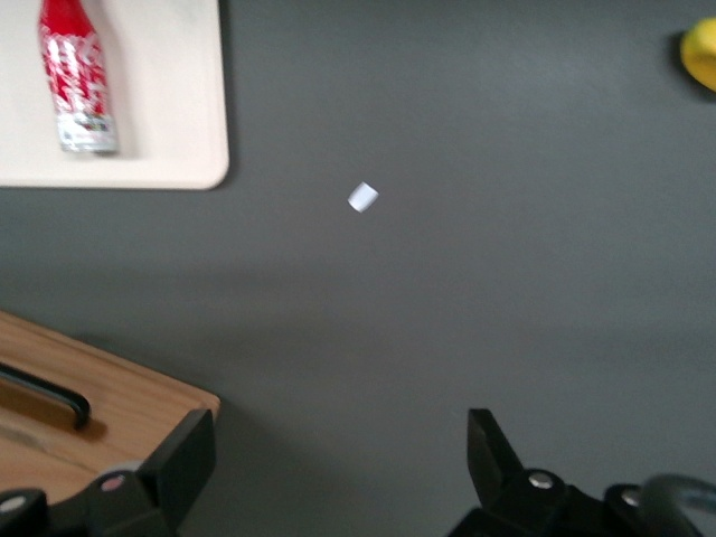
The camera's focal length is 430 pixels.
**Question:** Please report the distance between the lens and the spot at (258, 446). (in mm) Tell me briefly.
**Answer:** The camera is 574 mm from the spot at (258, 446).

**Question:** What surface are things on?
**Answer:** A plain grey surface

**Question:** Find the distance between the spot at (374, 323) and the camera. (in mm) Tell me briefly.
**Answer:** Depth: 519 mm.

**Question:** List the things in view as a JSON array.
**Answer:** ["red and white bottle", "pale tray", "small white piece", "yellow object", "wooden object with black handle", "black gripper jaws", "grey surface"]

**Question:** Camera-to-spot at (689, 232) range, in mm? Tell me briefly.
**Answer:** Approximately 470 mm.

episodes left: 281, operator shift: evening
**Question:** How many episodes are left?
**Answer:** 281 episodes

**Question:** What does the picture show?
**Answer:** A robot gripper is over a grey surface with a red bottle on a pale tray, a small white piece, a yellow object at the edge and a wooden object with a black handle.

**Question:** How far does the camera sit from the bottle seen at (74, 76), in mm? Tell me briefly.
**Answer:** 444 mm, roughly.

